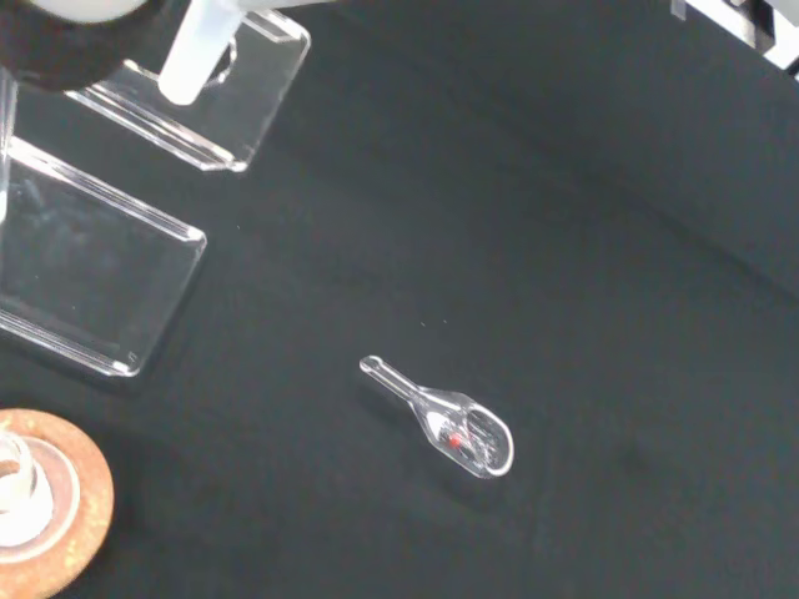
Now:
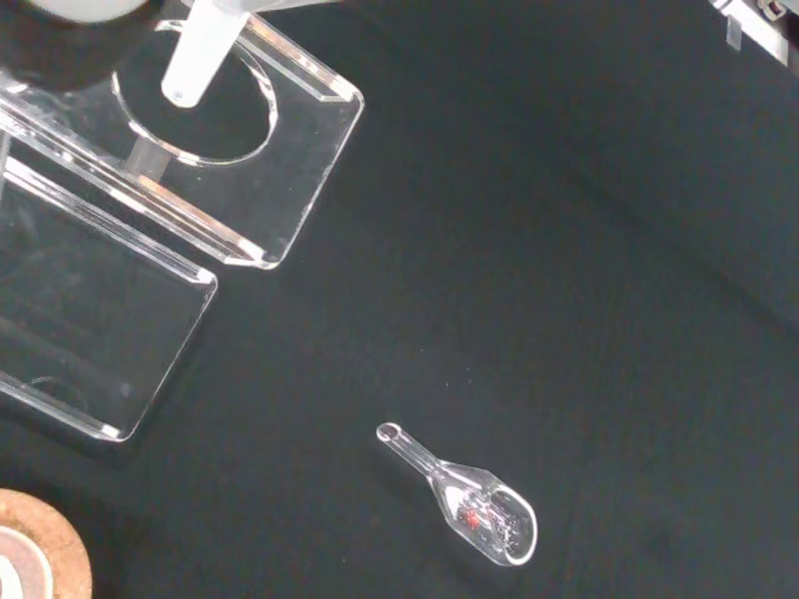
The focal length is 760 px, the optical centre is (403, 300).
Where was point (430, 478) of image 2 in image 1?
[411, 403]
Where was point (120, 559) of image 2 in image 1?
[136, 475]
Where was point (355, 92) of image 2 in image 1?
[303, 32]
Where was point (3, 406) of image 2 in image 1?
[23, 347]
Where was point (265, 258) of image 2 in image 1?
[234, 161]
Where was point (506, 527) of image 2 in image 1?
[485, 446]
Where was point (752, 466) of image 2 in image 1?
[717, 390]
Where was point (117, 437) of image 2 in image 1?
[127, 371]
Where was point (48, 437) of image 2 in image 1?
[65, 373]
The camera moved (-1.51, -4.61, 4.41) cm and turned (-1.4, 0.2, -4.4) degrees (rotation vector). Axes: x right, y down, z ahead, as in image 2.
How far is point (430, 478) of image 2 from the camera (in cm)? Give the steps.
In image 1: (411, 403)
Lens distortion: small
Corrected for the turn = (411, 403) rotated by (1.4, -0.2, 4.4) degrees = (401, 384)
Parallax in y = 384 − 478 = -94 px
Pixels from centre = 384 − 300 = 84 px
Depth = (focal length × move down − pixels from centre × move ahead) ÷ parallax = (760 × (-4.61) − 84 × 4.41) ÷ (-94) = (-3503.6 − 370.44) ÷ (-94) = -3874.04 ÷ (-94) = 41.2 cm
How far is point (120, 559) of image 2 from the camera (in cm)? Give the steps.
In image 1: (136, 475)
Lens distortion: small
Corrected for the turn = (136, 475) rotated by (1.4, -0.2, 4.4) degrees = (122, 435)
Parallax in y = 435 − 559 = -124 px
Pixels from centre = 435 − 300 = 135 px
Depth = (focal length × move down − pixels from centre × move ahead) ÷ parallax = (760 × (-4.61) − 135 × 4.41) ÷ (-124) = (-3503.6 − 595.35) ÷ (-124) = -4098.95 ÷ (-124) = 33.1 cm
